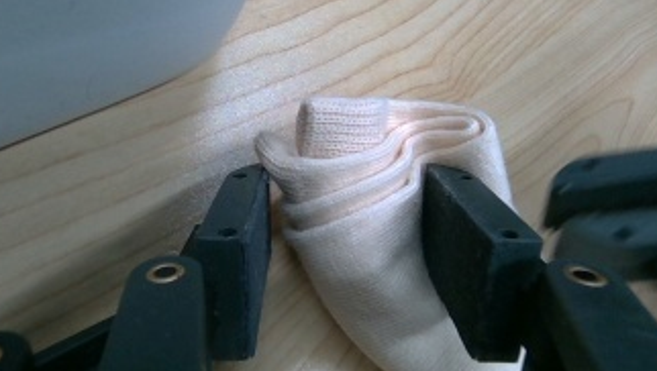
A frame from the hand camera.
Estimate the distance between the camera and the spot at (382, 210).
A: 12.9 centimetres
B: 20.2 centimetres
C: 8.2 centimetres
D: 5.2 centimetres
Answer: C
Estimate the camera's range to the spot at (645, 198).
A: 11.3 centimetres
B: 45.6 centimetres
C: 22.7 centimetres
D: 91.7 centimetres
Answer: A
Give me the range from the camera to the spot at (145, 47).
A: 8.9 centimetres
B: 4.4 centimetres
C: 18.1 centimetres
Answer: A
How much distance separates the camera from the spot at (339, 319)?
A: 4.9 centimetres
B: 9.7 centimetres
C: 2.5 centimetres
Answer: B
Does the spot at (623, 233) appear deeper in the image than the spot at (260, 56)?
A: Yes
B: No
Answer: B
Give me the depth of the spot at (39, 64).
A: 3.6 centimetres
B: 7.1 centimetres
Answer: B
